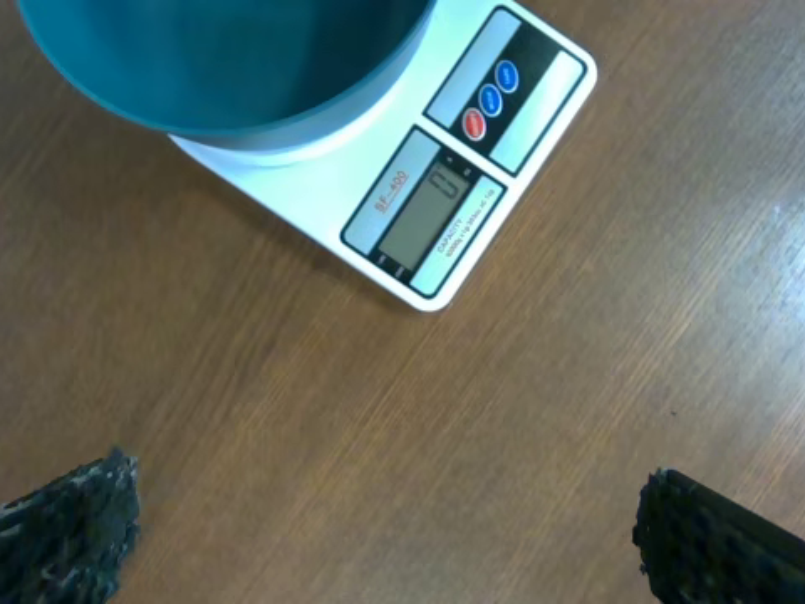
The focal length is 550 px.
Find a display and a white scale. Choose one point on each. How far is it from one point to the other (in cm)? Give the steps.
Display: pixel (435, 200), depth ≈ 26.8 cm
White scale: pixel (401, 192), depth ≈ 26.7 cm
Offset in the image plane ≈ 1.7 cm
Depth offset = 26.8 - 26.7 = 0.1 cm
Straight-line distance = √(offset in the image plane² + depth offset²) = √(1.7² + 0.1²) = 1.7 cm
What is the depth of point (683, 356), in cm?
27.1
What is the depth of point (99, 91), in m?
0.199
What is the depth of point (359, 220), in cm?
26.7
